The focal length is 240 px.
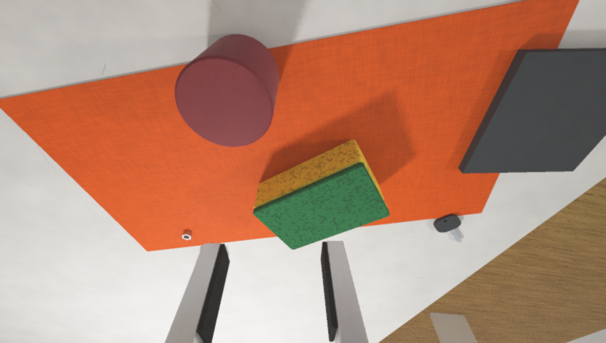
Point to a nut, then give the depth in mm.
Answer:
[186, 235], 281 mm

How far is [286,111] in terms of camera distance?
191 millimetres

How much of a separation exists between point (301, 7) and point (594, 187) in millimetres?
2185

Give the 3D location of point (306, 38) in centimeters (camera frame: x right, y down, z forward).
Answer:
(0.2, -8.8, 16.0)

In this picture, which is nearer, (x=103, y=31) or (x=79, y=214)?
(x=103, y=31)

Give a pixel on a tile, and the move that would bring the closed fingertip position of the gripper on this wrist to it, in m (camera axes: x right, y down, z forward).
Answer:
(542, 113), offset (0.200, -0.085, 0.066)

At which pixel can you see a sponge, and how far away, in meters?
(321, 197), 0.197 meters

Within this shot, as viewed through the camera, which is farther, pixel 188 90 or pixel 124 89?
pixel 124 89

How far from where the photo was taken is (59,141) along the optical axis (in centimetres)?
20.4

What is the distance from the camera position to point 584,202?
5.012 ft

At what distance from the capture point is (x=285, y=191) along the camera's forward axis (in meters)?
0.205

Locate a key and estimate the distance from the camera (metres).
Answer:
(448, 225), 0.281 metres

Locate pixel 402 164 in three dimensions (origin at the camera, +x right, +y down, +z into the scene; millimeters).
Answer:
(94, -6, 227)

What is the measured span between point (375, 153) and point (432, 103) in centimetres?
5.9

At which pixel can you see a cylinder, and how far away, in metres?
(229,91), 0.124 metres

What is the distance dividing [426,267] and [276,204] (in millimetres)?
274

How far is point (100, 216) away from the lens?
10.52 inches

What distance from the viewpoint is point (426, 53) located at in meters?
0.166

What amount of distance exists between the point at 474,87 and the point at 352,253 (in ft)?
0.760

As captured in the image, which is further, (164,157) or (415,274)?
(415,274)

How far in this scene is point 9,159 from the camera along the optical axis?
0.217 metres

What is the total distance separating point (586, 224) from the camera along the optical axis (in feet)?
5.471
